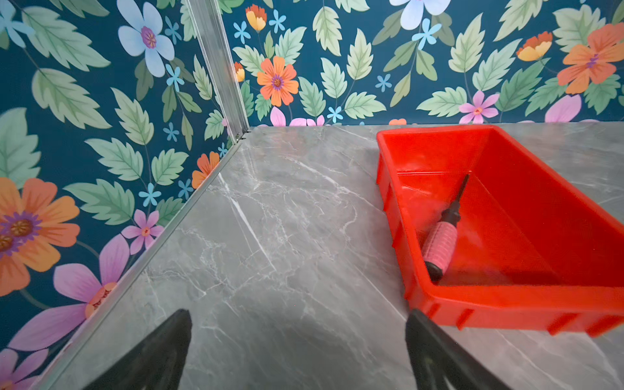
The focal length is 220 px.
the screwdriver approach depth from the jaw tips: 3.7 inches
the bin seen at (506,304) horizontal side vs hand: Right
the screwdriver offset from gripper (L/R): 4.8 inches to the right
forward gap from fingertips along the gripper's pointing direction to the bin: 0.9 inches
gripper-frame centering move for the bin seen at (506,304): 4.6 inches to the right, 0.9 inches down
